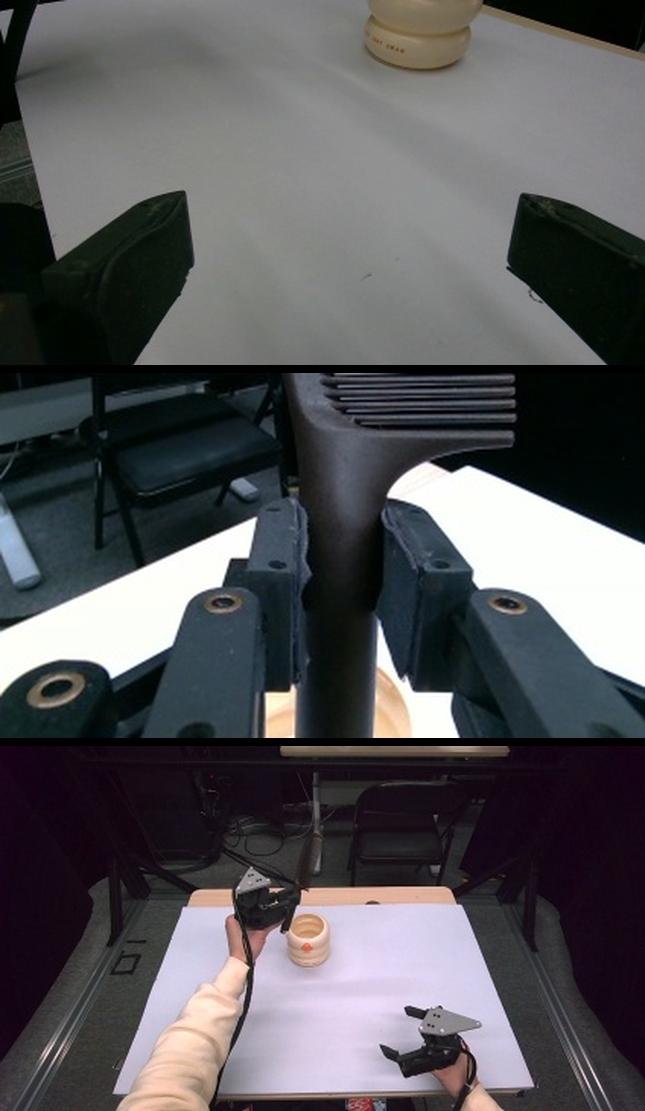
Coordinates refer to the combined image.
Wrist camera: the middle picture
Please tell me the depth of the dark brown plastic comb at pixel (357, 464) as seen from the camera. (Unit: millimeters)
95
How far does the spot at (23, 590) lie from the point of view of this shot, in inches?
48
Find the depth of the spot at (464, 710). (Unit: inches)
3
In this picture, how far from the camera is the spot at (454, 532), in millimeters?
467
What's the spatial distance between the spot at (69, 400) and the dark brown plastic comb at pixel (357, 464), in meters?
1.56
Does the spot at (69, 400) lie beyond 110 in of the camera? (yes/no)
no
